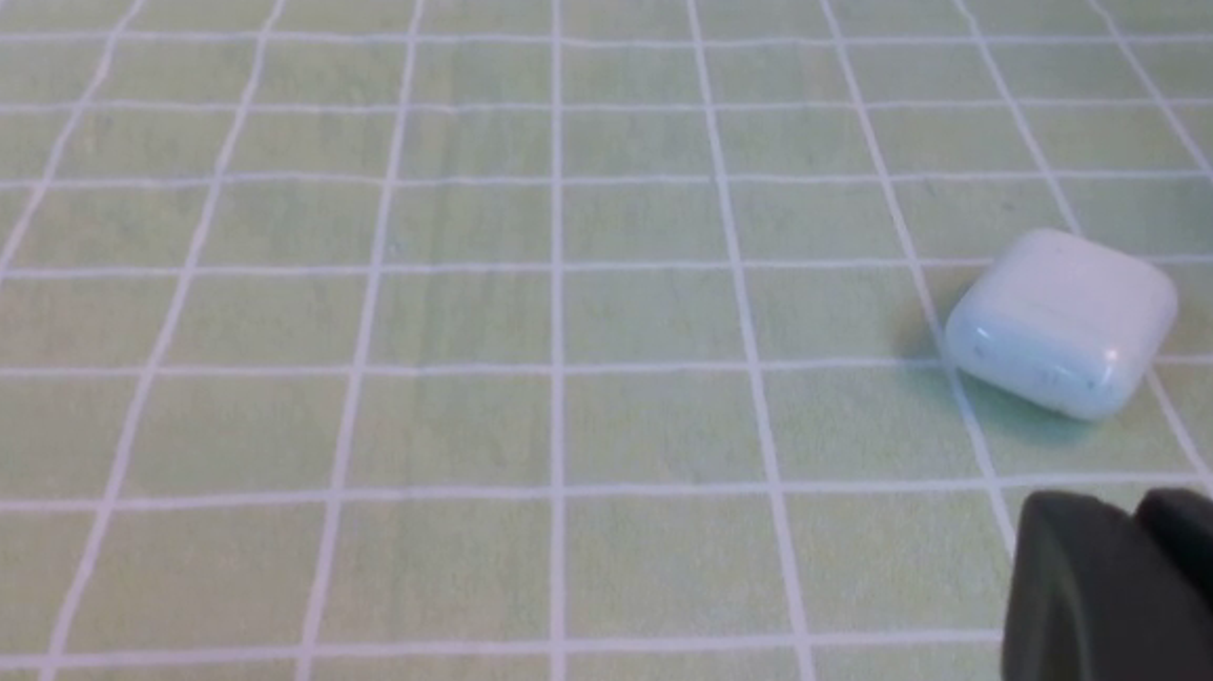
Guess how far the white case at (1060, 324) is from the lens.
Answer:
approximately 29.2 centimetres
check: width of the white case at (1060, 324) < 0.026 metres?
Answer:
no
